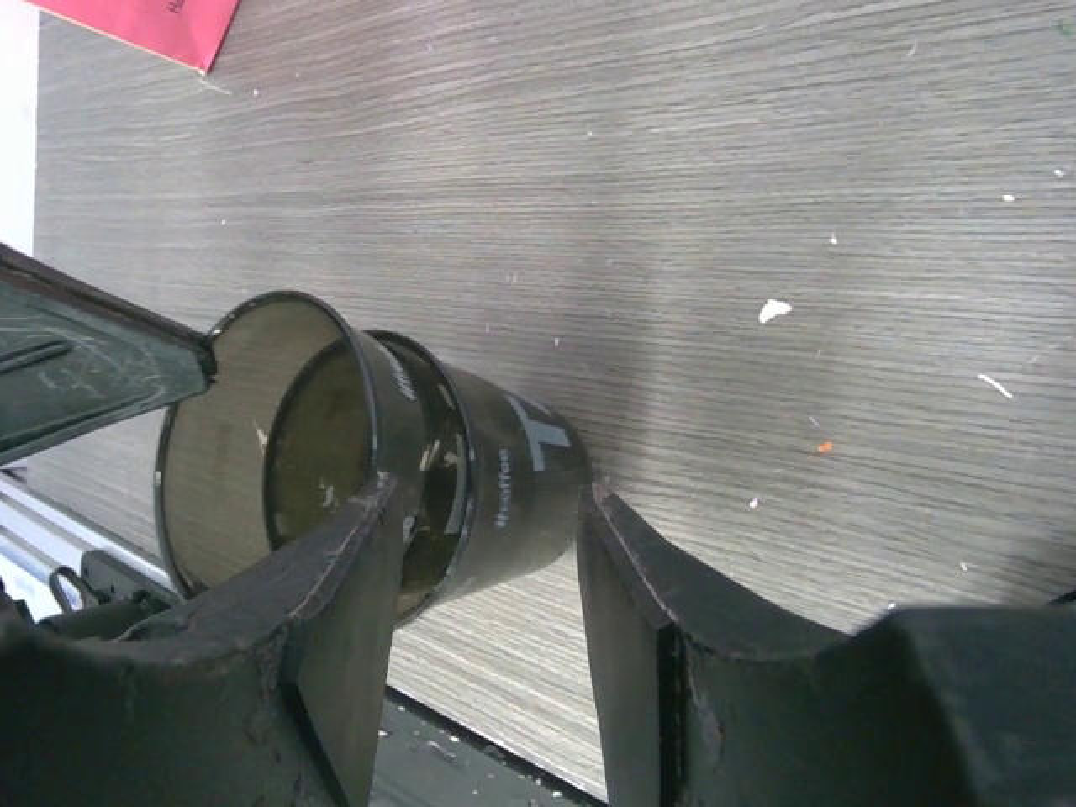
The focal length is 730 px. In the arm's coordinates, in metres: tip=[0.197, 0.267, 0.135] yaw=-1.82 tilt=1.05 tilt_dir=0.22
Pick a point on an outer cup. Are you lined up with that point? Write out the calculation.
Outer cup: at (505, 479)
Where the gripper would land if lowered straight down: (718, 468)
Offset right in the picture ≈ -0.033 m
Offset up in the picture ≈ -0.001 m
Picture right, in the arm's axes = (cos(yaw), sin(yaw)) = (cos(-1.82), sin(-1.82)) = (-0.247, -0.969)
Picture up, in the arm's axes = (-sin(yaw), cos(yaw)) = (0.969, -0.247)
Move = offset right · picture right + offset up · picture up = -0.033 · (-0.247, -0.969) + (-0.001) · (0.969, -0.247) = (0.007, 0.032) m
Target = tip + move = (0.197, 0.267) + (0.007, 0.032) = (0.204, 0.299) m
Distance to move = √(0.007² + 0.032²) = 0.033 m
Lined up (within 0.02 m)? 0.033 ≥ 0.02, so no
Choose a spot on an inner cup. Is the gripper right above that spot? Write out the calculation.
Inner cup: at (219, 471)
Where the gripper would land if lowered straight down: (718, 468)
Offset right in the picture ≈ -0.101 m
Offset up in the picture ≈ 0.001 m
Picture right, in the arm's axes = (cos(yaw), sin(yaw)) = (cos(-1.82), sin(-1.82)) = (-0.247, -0.969)
Picture up, in the arm's axes = (-sin(yaw), cos(yaw)) = (0.969, -0.247)
Move = offset right · picture right + offset up · picture up = -0.101 · (-0.247, -0.969) + 0.001 · (0.969, -0.247) = (0.026, 0.098) m
Target = tip + move = (0.197, 0.267) + (0.026, 0.098) = (0.223, 0.365) m
Distance to move = √(0.026² + 0.098²) = 0.101 m
Lined up (within 0.02 m)? 0.101 ≥ 0.02, so no
